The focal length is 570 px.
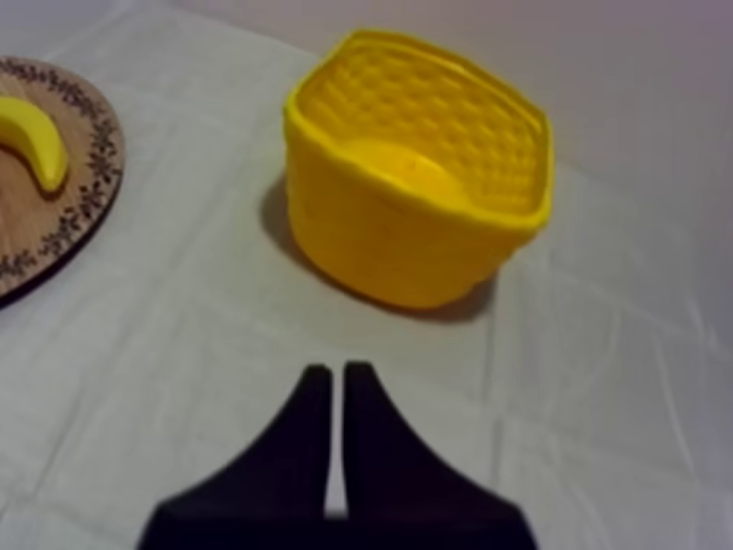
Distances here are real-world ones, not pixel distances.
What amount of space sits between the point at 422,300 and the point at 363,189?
9.8cm

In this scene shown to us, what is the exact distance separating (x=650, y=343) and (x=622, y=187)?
0.238m

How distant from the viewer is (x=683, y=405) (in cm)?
42.5

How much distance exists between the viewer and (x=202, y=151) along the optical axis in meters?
0.433

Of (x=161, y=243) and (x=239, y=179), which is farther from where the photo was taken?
(x=239, y=179)

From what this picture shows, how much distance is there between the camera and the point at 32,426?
249 millimetres

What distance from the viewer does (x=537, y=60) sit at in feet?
1.848

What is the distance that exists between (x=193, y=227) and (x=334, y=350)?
0.424 ft

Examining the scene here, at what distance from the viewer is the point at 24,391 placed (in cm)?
25.9

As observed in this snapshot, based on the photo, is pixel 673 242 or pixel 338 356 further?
pixel 673 242

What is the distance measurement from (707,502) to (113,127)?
548mm

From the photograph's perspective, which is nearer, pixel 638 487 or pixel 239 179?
pixel 638 487

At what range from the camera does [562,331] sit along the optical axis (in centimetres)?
43.3

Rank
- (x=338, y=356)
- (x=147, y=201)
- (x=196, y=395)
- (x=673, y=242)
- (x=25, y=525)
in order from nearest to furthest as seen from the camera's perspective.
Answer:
(x=25, y=525) < (x=196, y=395) < (x=338, y=356) < (x=147, y=201) < (x=673, y=242)

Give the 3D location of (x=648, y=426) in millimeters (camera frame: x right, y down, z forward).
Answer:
(222, 119, 397)

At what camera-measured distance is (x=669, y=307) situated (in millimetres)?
510

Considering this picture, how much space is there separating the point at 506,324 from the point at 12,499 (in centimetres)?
34.7

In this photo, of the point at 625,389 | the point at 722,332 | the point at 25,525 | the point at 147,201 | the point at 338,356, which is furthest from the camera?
the point at 722,332

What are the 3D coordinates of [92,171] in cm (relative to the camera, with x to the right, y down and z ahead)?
(-19.2, -7.3, 36.2)

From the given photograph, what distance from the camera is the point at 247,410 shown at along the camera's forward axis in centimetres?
30.3

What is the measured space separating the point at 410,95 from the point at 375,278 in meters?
0.201

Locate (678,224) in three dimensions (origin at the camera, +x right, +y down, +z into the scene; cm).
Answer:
(39.2, -6.4, 63.7)

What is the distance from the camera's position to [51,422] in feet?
0.838
